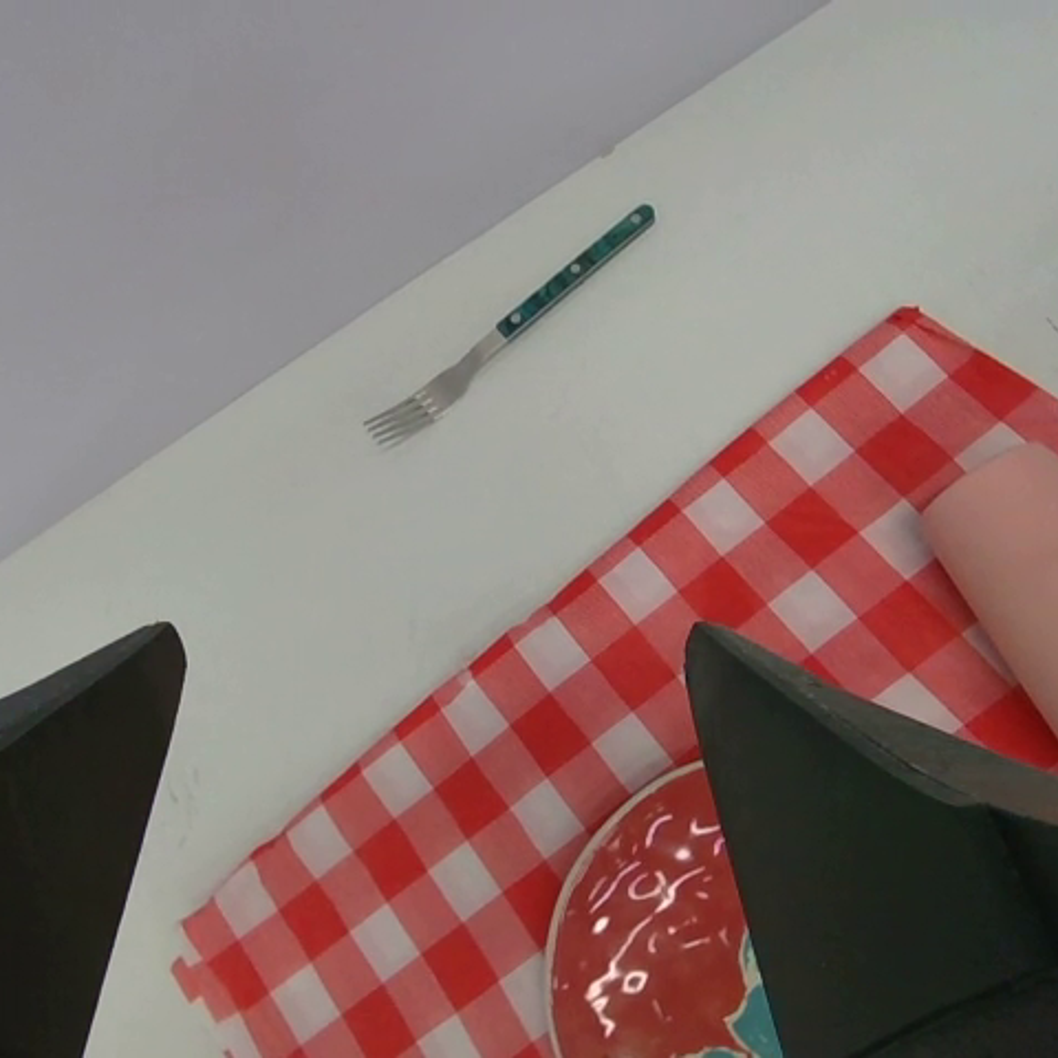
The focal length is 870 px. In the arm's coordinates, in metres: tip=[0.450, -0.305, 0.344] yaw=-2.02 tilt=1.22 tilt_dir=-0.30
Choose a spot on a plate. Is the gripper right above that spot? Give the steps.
Plate: at (651, 968)
Where the gripper would land: (677, 755)
Error right in the picture ≈ -0.019 m
Error up in the picture ≈ -0.098 m
Picture right, in the arm's axes = (cos(yaw), sin(yaw)) = (cos(-2.02), sin(-2.02)) = (-0.434, -0.901)
Picture up, in the arm's axes = (-sin(yaw), cos(yaw)) = (0.901, -0.434)
Move = error right · picture right + error up · picture up = -0.019 · (-0.434, -0.901) + (-0.098) · (0.901, -0.434) = (-0.080, 0.060) m
Target = tip + move = (0.450, -0.305) + (-0.080, 0.060) = (0.370, -0.245) m
Length of the move = √((-0.080)² + 0.060²) = 0.100 m
Lined up (within 0.02 m)? 0.100 ≥ 0.02, so no
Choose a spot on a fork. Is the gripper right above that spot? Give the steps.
Fork: at (406, 417)
Where the gripper would land: (677, 755)
Error right in the picture ≈ -0.149 m
Error up in the picture ≈ 0.211 m
Picture right, in the arm's axes = (cos(yaw), sin(yaw)) = (cos(-2.02), sin(-2.02)) = (-0.434, -0.901)
Picture up, in the arm's axes = (-sin(yaw), cos(yaw)) = (0.901, -0.434)
Move = error right · picture right + error up · picture up = -0.149 · (-0.434, -0.901) + 0.211 · (0.901, -0.434) = (0.255, 0.043) m
Target = tip + move = (0.450, -0.305) + (0.255, 0.043) = (0.705, -0.262) m
Length of the move = √(0.255² + 0.043²) = 0.259 m
Lined up (within 0.02 m)? 0.259 ≥ 0.02, so no
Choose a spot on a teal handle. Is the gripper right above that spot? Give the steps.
Teal handle: at (638, 221)
Where the gripper would land: (677, 755)
Error right in the picture ≈ 0.004 m
Error up in the picture ≈ 0.312 m
Picture right, in the arm's axes = (cos(yaw), sin(yaw)) = (cos(-2.02), sin(-2.02)) = (-0.434, -0.901)
Picture up, in the arm's axes = (-sin(yaw), cos(yaw)) = (0.901, -0.434)
Move = error right · picture right + error up · picture up = 0.004 · (-0.434, -0.901) + 0.312 · (0.901, -0.434) = (0.279, -0.139) m
Target = tip + move = (0.450, -0.305) + (0.279, -0.139) = (0.729, -0.444) m
Length of the move = √(0.279² + (-0.139)²) = 0.312 m
Lined up (within 0.02 m)? 0.312 ≥ 0.02, so no
